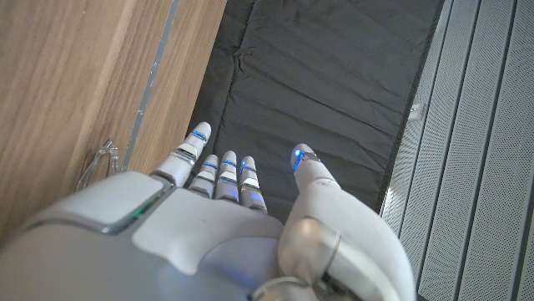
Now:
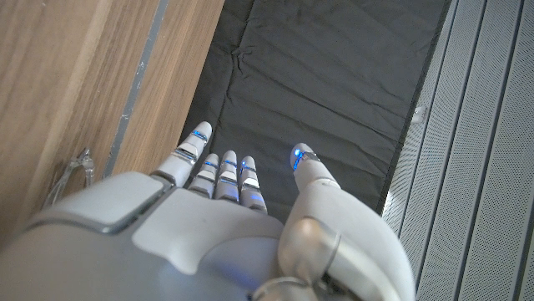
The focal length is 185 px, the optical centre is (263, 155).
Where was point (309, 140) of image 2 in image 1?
[310, 137]
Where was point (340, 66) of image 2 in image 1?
[338, 65]
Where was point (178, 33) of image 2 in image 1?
[185, 36]
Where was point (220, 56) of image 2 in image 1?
[222, 57]
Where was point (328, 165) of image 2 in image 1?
[328, 163]
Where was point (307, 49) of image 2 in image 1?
[306, 49]
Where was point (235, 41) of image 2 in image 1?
[236, 42]
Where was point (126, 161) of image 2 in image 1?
[140, 154]
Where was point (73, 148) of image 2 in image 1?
[100, 138]
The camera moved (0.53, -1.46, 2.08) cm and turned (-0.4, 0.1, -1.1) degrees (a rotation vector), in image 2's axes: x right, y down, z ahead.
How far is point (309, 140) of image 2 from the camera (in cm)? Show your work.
Match in image 1: (310, 137)
Lens distortion: small
Without the rotation = (310, 137) rotated by (0.4, -0.1, 1.1) degrees = (310, 137)
Shift in y = 137 - 140 = -3 px, too small to triangulate
Estimated depth ≈ 70.8 cm
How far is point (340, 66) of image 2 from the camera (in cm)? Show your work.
Match in image 1: (338, 65)
Lens distortion: small, but non-square pixels can throw off triangulation
Estimated depth ≈ 73.2 cm
